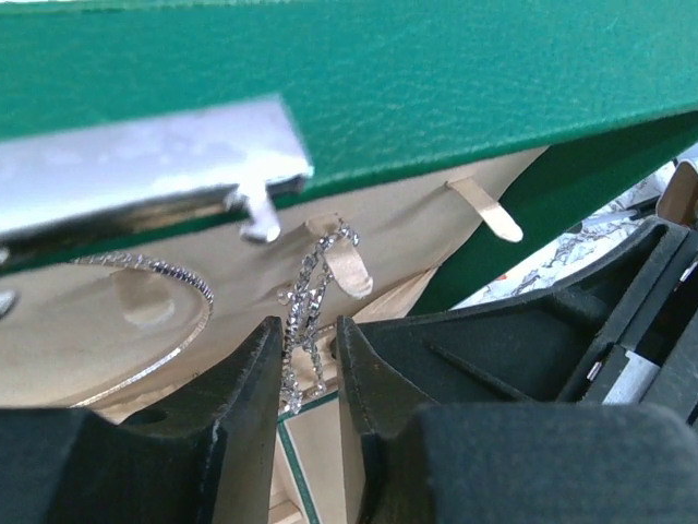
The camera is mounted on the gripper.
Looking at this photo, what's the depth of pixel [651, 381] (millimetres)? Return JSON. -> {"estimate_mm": 128}
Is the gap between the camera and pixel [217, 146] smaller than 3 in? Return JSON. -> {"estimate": true}
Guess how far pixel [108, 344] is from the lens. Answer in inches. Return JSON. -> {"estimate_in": 4.7}
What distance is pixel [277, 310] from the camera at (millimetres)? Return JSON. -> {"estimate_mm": 151}
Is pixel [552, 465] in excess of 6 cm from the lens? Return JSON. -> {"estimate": false}
